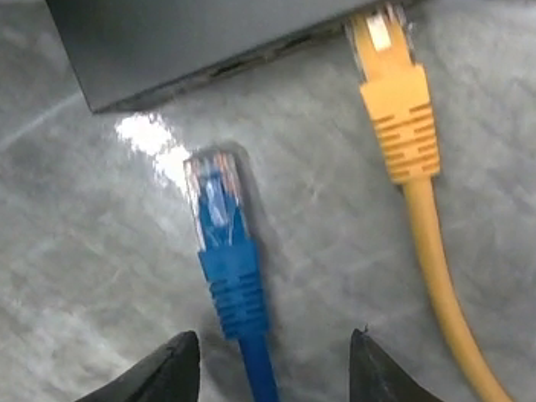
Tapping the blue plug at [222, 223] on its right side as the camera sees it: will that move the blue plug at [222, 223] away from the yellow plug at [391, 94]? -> Yes.
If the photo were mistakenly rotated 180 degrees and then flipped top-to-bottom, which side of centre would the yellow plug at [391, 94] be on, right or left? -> Left.
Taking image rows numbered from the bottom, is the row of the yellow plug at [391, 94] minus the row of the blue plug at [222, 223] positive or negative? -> Positive.
